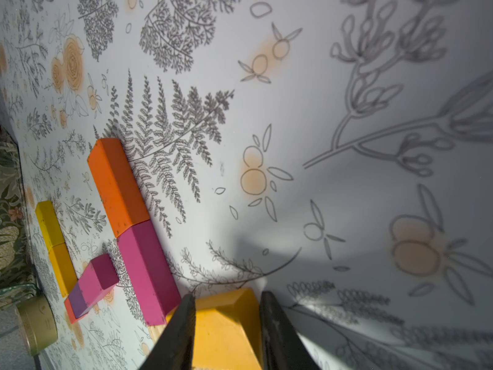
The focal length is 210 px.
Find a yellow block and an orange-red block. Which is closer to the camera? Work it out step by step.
Yellow block: pixel (45, 211), depth ≈ 27.0 cm
Orange-red block: pixel (113, 176), depth ≈ 13.2 cm
Compare the depths: 13.2 < 27.0
Closer: orange-red block
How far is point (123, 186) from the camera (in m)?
0.13
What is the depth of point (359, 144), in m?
0.07
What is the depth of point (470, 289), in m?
0.06
